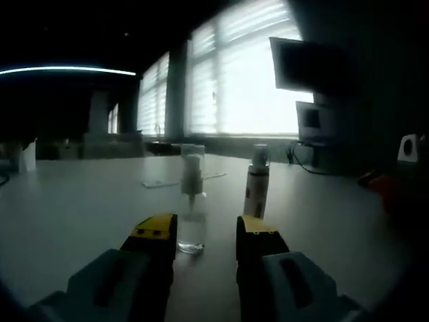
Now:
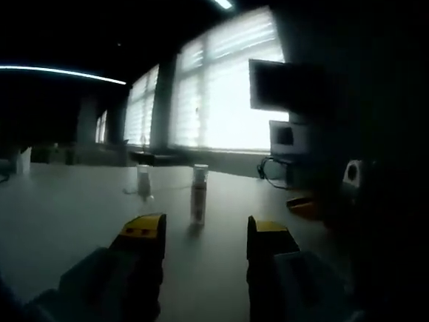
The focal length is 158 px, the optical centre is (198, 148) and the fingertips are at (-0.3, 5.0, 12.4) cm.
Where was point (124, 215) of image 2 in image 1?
[141, 209]
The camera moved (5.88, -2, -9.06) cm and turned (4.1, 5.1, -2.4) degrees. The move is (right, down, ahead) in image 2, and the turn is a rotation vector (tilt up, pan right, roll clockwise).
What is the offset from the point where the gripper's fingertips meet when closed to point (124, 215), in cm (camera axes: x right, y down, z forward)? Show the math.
Same point in image 1: (141, 209)
Lens distortion: too large to triangulate
Depth by eye ≈ 29.6 cm
Right of the camera ≈ -16.3 cm
Down from the camera ≈ 14.5 cm
Offset = (right, down, depth) - fingertips = (-16.3, 14.5, 29.6) - (-0.3, 5.0, 12.4) = (-16.0, 9.5, 17.2) cm
Between the fingers? no
